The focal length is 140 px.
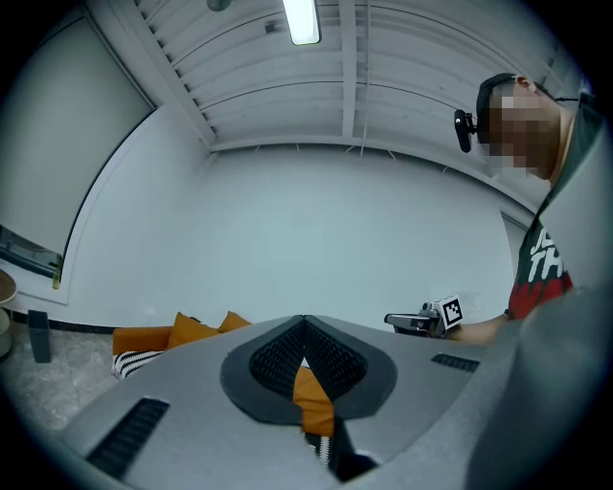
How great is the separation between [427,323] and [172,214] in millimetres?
2273

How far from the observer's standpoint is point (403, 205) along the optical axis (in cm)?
115.1

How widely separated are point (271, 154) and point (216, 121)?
0.970m

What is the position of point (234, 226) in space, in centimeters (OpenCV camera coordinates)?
(-68.6, -17.4, 130.3)

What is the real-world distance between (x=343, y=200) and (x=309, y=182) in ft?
1.273

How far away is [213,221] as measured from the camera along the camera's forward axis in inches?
53.42

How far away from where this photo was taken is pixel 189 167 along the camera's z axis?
1.443m

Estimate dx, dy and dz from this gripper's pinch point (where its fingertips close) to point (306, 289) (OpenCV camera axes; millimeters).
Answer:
(2, 276, 915)

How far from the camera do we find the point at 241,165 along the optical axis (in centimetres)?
160.6

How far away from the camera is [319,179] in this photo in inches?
53.45

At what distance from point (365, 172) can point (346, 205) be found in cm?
46.5

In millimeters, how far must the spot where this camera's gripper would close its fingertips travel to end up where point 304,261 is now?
998

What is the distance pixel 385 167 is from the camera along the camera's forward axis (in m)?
1.316

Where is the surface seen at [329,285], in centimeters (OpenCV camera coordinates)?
(17.6, 29.9, 101.2)

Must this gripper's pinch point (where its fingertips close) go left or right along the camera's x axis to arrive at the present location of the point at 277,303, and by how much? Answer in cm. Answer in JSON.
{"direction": "left", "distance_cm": 21.7}

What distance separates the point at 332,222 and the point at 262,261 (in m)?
0.662

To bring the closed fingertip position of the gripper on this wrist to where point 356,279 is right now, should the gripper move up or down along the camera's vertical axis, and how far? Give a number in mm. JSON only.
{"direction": "down", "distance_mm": 206}

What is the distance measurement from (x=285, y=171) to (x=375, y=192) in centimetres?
94.6

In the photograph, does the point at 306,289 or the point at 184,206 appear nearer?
the point at 306,289

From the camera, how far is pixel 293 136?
4.622ft

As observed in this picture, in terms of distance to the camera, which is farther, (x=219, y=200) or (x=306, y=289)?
(x=219, y=200)

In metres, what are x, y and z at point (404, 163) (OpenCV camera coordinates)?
(1.110, -0.913, 1.308)

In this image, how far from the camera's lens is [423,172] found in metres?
1.240

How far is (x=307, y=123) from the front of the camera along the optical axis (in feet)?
4.416
